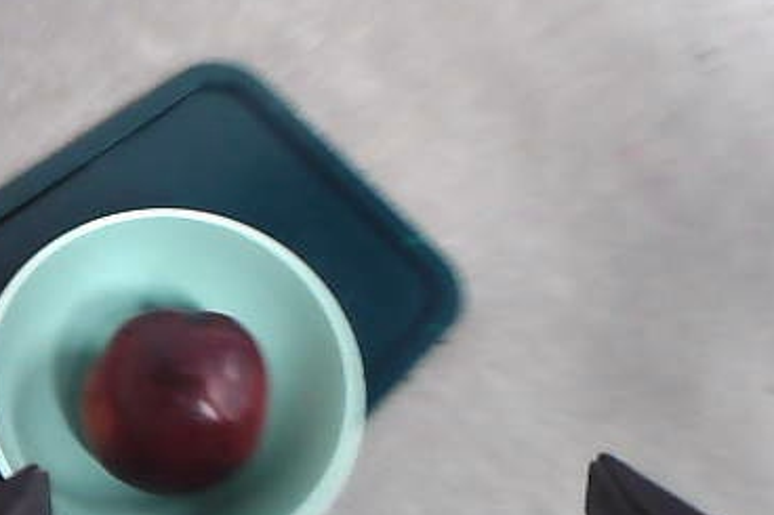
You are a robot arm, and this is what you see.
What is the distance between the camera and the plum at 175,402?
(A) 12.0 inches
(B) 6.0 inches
(A)
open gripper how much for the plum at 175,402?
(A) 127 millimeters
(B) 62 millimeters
(B)
